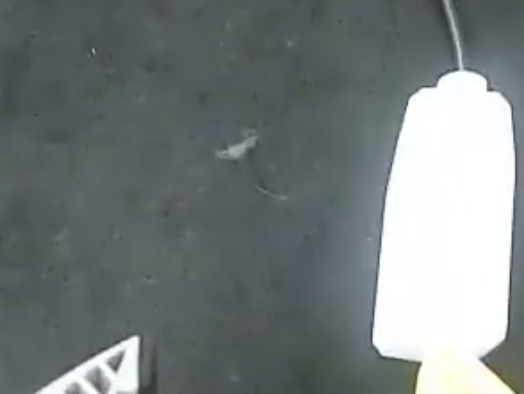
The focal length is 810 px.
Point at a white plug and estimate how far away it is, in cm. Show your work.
Location: (448, 223)
Endpoints: (384, 212), (512, 220)
Size in the image = sqrt((512 - 384)^2 + (220 - 212)^2) = 128 px
Physical size ≈ 2.2 cm
Distance from the camera = focal length * physical size / size in the image = 810 * 2.2 / 128 = 13.9 cm
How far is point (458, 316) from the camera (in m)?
0.138
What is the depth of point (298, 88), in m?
0.179
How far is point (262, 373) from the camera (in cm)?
16.6
